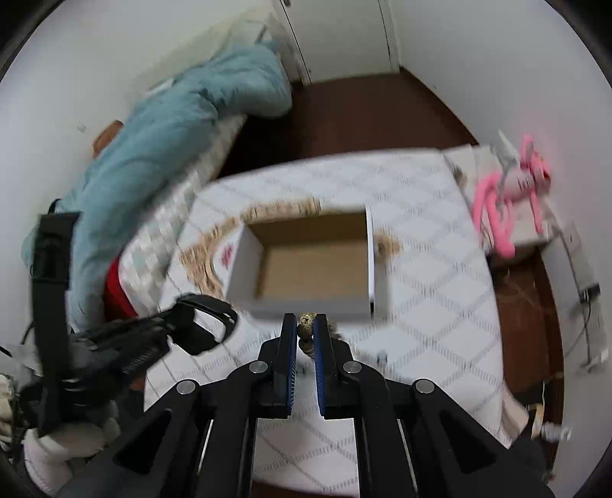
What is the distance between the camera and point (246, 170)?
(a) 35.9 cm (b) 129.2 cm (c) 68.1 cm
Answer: (b)
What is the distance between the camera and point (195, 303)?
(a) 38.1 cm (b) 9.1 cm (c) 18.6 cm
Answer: (c)
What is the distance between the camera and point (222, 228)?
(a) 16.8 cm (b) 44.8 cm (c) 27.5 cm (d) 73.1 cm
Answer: (b)
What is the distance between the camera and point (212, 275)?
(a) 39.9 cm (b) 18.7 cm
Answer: (a)
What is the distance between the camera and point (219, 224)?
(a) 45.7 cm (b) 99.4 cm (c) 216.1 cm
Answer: (a)
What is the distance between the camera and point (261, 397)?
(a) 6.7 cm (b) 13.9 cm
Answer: (a)
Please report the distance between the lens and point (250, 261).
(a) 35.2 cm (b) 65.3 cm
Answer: (a)
